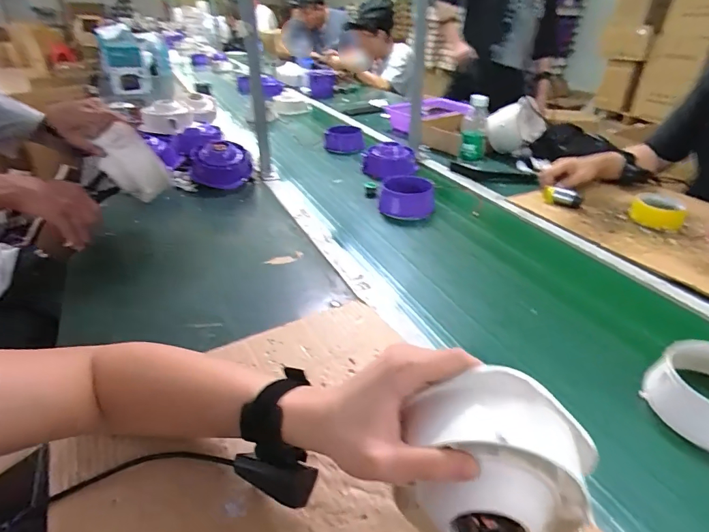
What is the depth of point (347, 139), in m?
1.247
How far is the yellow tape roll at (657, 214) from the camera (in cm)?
89.8
